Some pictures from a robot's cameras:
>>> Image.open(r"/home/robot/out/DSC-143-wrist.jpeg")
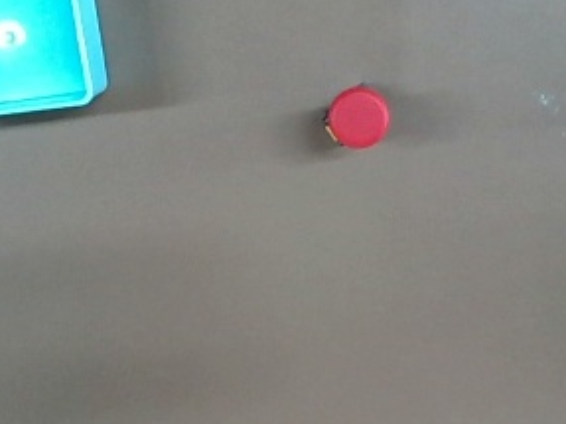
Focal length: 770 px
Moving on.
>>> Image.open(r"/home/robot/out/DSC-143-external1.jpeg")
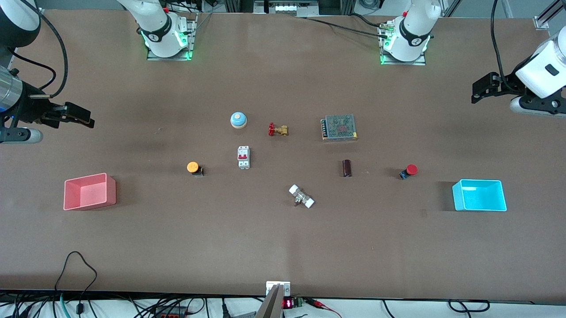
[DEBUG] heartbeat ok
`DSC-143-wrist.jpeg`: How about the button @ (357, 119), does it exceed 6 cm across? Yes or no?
No.

